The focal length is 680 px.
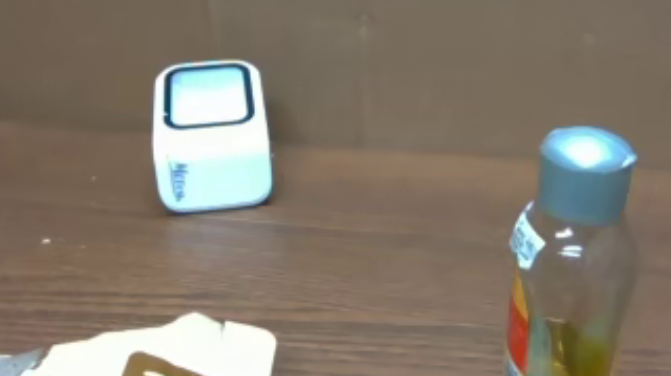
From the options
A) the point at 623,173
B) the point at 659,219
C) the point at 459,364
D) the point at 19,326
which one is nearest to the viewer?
the point at 623,173

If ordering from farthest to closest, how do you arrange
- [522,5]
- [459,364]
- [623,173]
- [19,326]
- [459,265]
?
[522,5], [459,265], [19,326], [459,364], [623,173]

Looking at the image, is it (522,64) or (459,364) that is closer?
(459,364)

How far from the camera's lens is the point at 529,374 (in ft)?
0.866

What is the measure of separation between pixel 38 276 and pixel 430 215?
0.941 ft

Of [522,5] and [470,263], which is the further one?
[522,5]

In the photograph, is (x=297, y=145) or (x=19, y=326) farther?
(x=297, y=145)

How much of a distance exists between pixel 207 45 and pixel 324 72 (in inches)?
4.73

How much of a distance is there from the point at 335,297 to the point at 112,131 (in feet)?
1.280

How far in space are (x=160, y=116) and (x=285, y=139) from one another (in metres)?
0.158

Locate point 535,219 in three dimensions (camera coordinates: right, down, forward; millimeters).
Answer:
(73, 11, 247)

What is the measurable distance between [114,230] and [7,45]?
0.327m

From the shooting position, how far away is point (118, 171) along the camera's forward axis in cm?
62.9

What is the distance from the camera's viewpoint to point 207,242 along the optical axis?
0.504 metres

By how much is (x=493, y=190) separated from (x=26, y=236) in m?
0.372

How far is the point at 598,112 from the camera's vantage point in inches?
22.76

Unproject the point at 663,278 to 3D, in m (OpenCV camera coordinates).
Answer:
(0.214, 0.059, 0.439)

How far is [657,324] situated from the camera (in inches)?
15.65

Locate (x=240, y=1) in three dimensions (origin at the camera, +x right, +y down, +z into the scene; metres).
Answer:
(-0.087, -0.173, 0.628)

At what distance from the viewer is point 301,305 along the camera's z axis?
42.9 cm

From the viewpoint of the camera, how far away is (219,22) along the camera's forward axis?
64.3cm

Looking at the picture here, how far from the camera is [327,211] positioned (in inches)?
21.31

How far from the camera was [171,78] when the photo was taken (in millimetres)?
581
